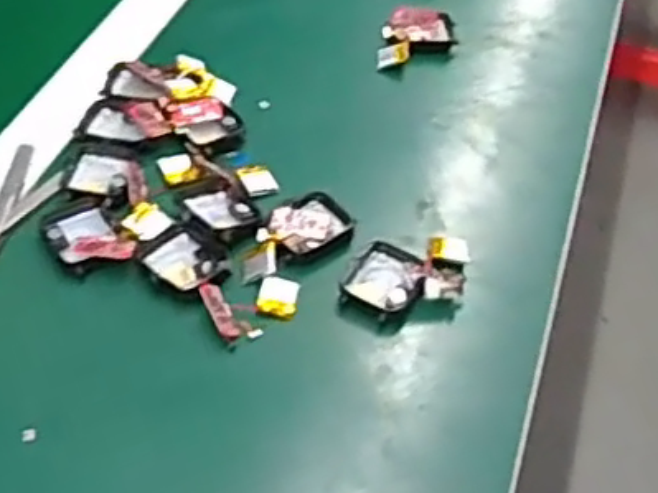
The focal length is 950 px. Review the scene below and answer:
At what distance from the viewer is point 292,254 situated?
1.668 feet

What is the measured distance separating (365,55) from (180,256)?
0.215 meters

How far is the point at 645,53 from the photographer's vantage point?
5.281ft

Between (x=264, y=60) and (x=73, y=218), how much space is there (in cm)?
18.3

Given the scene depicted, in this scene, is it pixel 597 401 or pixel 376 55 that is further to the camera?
pixel 597 401

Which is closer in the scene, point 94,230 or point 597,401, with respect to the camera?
point 94,230

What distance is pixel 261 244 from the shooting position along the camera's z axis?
1.656ft

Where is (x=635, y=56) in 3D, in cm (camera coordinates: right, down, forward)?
(52.5, -32.5, 160.3)

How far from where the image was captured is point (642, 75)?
1606 mm

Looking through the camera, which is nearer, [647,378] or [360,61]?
[360,61]

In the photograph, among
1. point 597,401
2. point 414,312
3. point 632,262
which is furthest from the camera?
point 632,262

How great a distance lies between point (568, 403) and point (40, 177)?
884 millimetres

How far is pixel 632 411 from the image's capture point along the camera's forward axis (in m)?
1.304

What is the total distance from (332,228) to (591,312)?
94.7cm

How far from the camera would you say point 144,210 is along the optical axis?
0.521 metres

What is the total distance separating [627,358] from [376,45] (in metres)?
0.856

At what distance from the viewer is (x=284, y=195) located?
53.9 cm

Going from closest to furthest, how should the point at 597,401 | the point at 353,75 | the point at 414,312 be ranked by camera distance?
1. the point at 414,312
2. the point at 353,75
3. the point at 597,401

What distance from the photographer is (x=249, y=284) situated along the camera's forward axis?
495mm

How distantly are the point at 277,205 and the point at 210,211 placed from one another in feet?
0.122

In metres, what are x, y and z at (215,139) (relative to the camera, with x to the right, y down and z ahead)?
(-0.067, -0.063, 0.566)

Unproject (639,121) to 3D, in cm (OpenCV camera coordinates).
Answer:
(56.2, -22.8, 169.8)

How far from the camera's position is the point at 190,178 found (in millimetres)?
543
